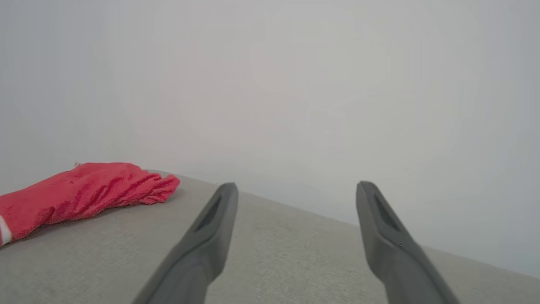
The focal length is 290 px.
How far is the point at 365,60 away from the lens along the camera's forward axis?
0.50 m

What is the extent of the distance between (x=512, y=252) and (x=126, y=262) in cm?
63.3

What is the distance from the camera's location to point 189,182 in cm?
58.0

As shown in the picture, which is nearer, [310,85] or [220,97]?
[310,85]

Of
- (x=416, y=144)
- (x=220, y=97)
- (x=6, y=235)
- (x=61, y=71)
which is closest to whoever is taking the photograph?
(x=6, y=235)

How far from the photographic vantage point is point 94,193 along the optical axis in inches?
18.09

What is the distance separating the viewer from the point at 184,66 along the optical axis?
0.70 meters

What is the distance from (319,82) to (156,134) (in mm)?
489

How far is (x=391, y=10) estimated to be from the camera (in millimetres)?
454

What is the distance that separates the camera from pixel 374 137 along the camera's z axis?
54.4 cm

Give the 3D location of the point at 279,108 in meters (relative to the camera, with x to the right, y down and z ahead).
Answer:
(0.022, -0.092, 0.618)

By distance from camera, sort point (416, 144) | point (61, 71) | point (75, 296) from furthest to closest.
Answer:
point (61, 71)
point (416, 144)
point (75, 296)

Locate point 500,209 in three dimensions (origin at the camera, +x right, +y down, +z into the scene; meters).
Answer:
(0.406, 0.103, 0.481)

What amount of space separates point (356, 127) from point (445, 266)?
0.913 feet

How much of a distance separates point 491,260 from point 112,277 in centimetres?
62.3

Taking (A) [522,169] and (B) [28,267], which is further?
(A) [522,169]

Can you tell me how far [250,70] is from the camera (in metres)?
0.62

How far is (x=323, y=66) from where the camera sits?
54.1cm

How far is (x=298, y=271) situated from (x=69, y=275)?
27.3 centimetres

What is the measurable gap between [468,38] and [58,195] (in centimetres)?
65.5

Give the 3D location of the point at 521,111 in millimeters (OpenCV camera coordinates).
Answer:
(392, -62, 415)

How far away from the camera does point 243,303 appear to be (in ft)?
1.03

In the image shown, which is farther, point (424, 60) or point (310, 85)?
point (310, 85)
